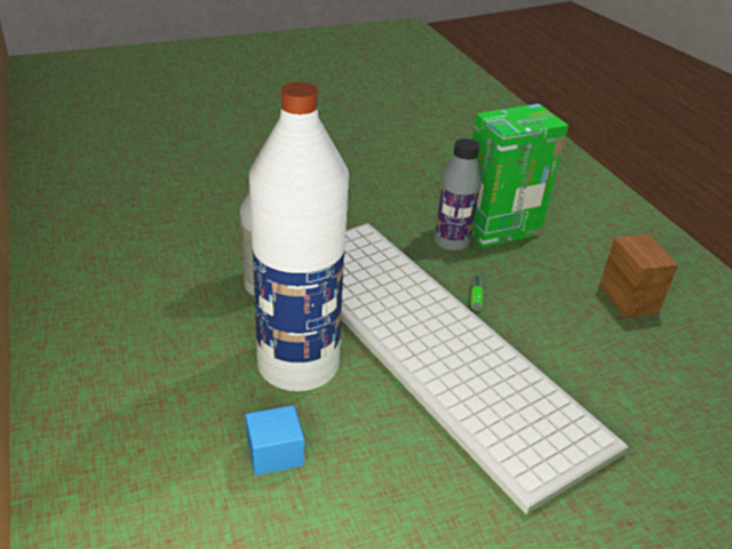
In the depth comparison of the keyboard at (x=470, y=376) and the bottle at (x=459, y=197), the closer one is the keyboard.
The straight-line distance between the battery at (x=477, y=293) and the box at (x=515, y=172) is 16.3 centimetres.
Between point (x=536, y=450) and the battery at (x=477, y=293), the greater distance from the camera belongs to the battery at (x=477, y=293).
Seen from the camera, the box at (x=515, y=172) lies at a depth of 92.6 centimetres.
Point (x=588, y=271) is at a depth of 95.6 centimetres.
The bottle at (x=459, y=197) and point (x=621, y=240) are 19.6 centimetres apart.
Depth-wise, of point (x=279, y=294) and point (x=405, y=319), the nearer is point (x=279, y=294).
